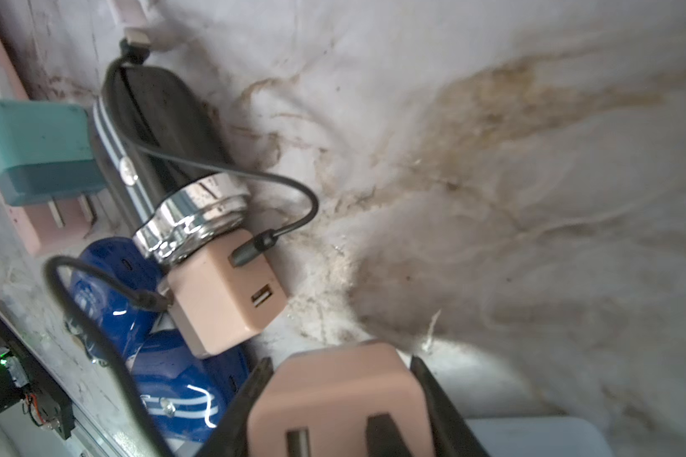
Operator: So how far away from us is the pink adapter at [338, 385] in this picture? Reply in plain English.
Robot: About 63mm.
